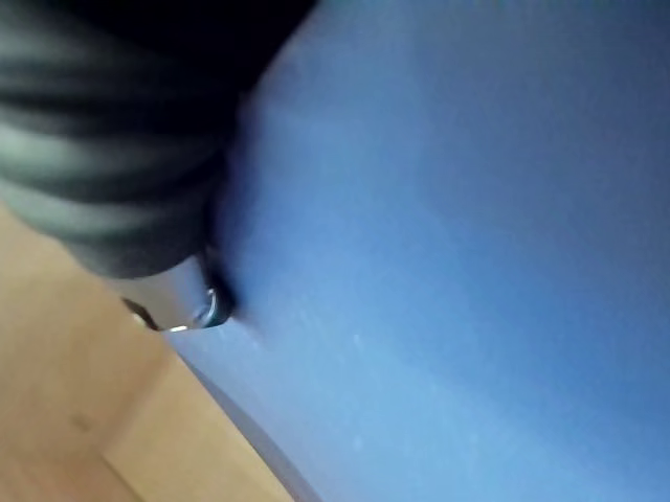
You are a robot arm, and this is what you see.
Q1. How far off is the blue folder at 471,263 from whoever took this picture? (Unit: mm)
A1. 58 millimetres

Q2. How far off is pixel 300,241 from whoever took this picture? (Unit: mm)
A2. 77 millimetres

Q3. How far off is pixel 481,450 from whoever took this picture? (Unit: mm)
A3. 82 millimetres

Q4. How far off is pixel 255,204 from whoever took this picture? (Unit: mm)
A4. 80 millimetres

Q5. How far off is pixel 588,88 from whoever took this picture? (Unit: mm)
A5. 44 millimetres

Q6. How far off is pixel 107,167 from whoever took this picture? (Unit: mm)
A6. 79 millimetres

